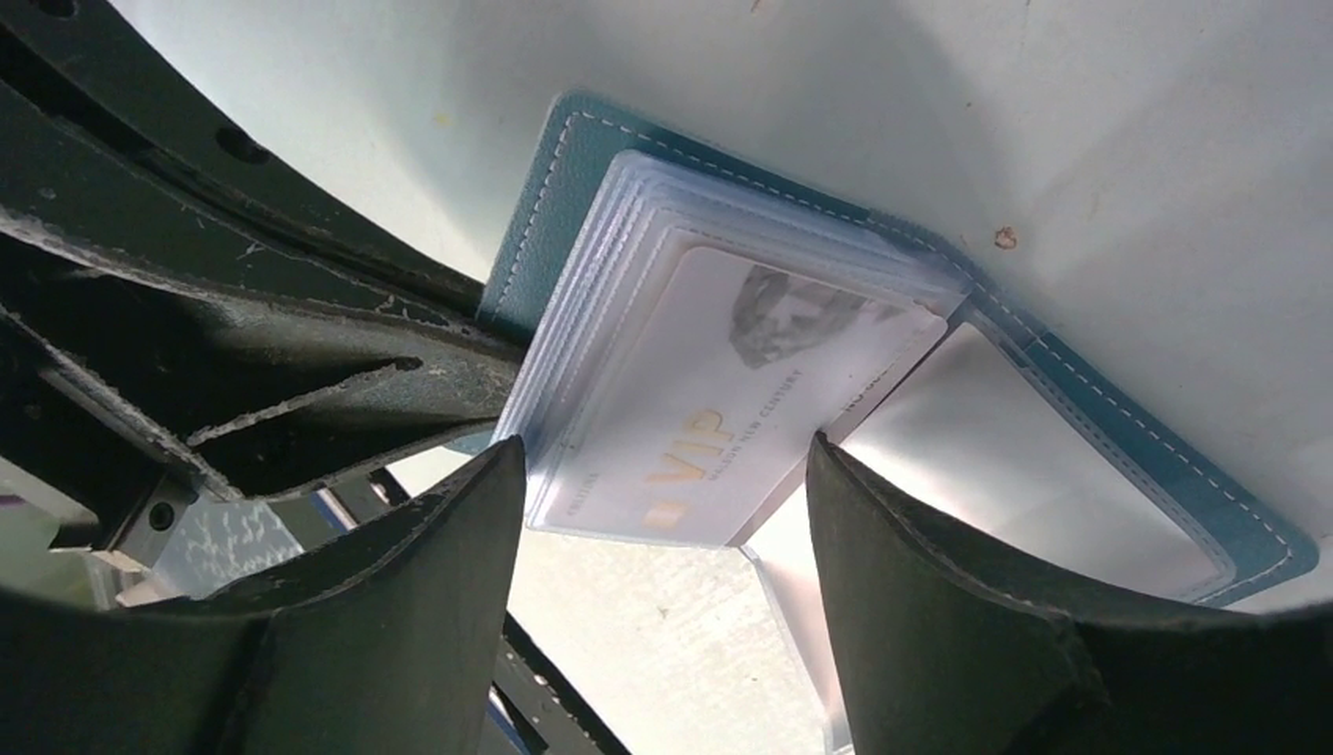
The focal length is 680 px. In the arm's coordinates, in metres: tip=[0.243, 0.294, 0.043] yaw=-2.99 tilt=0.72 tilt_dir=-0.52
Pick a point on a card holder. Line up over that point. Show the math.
Card holder: pixel (1266, 551)
Going straight down, the gripper lands at: (664, 454)
Error right in the picture ≈ 0.108 m
Error up in the picture ≈ 0.001 m
Picture right, in the arm's axes = (cos(yaw), sin(yaw)) = (cos(-2.99), sin(-2.99)) = (-0.989, -0.151)
Picture up, in the arm's axes = (-sin(yaw), cos(yaw)) = (0.151, -0.989)
Move = error right × picture right + error up × picture up = 0.108 × (-0.989, -0.151) + 0.001 × (0.151, -0.989) = (-0.107, -0.017) m
New position = tip + move = (0.243, 0.294) + (-0.107, -0.017) = (0.136, 0.277) m
Distance to move = √((-0.107)² + (-0.017)²) = 0.108 m
Already lined up (within 0.02 m)? 0.108 ≥ 0.02, so no
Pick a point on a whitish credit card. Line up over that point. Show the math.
Whitish credit card: pixel (771, 354)
Going straight down, the gripper lands at: (664, 454)
Error right in the picture ≈ 0.022 m
Error up in the picture ≈ 0.029 m
Picture right, in the arm's axes = (cos(yaw), sin(yaw)) = (cos(-2.99), sin(-2.99)) = (-0.989, -0.151)
Picture up, in the arm's axes = (-sin(yaw), cos(yaw)) = (0.151, -0.989)
Move = error right × picture right + error up × picture up = 0.022 × (-0.989, -0.151) + 0.029 × (0.151, -0.989) = (-0.017, -0.032) m
New position = tip + move = (0.243, 0.294) + (-0.017, -0.032) = (0.226, 0.262) m
Distance to move = √((-0.017)² + (-0.032)²) = 0.036 m
Already lined up (within 0.02 m)? 0.036 ≥ 0.02, so no
